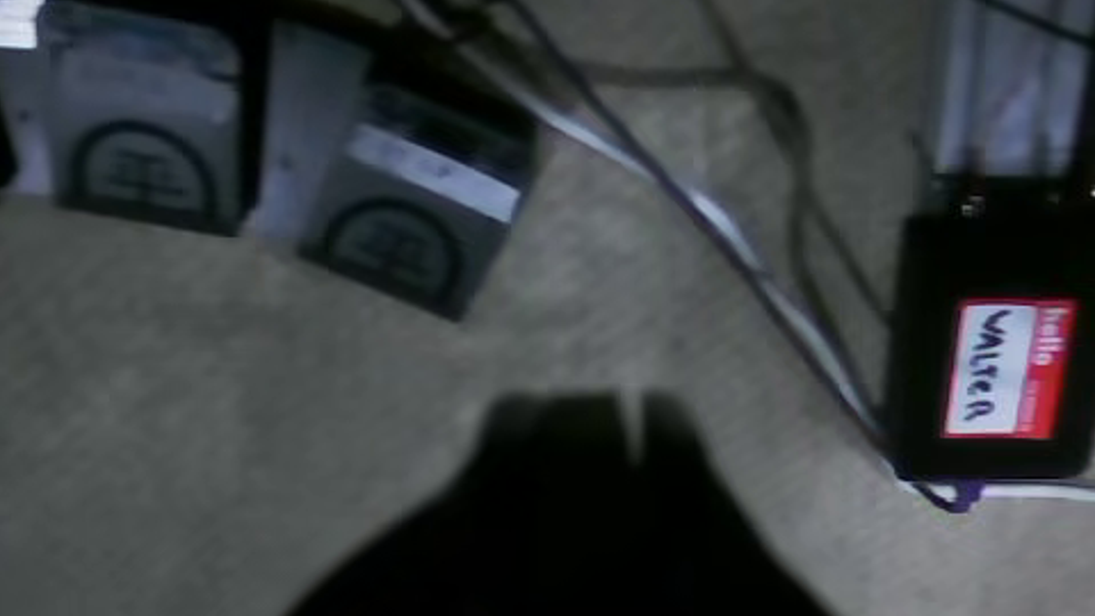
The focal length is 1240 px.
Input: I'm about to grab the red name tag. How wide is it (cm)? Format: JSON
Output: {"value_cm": 5.4}
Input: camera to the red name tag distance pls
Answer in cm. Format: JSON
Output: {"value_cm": 57.4}
